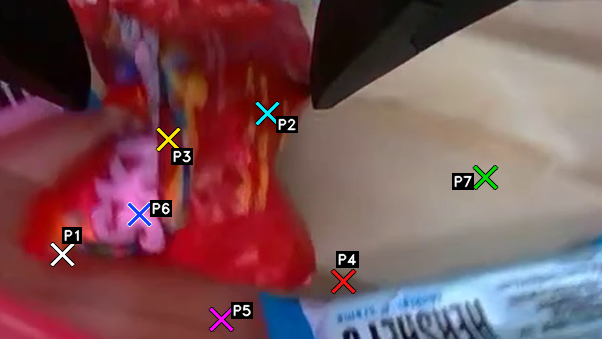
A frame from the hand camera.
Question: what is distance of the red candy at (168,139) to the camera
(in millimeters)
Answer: 92

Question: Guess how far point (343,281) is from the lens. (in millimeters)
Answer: 106

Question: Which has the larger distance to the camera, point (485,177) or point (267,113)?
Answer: point (485,177)

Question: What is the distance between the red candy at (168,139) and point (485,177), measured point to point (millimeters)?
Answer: 84

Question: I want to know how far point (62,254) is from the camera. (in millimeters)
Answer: 92

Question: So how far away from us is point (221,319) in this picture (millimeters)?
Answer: 96

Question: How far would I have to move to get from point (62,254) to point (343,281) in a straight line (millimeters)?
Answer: 63

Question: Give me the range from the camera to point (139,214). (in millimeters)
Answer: 89

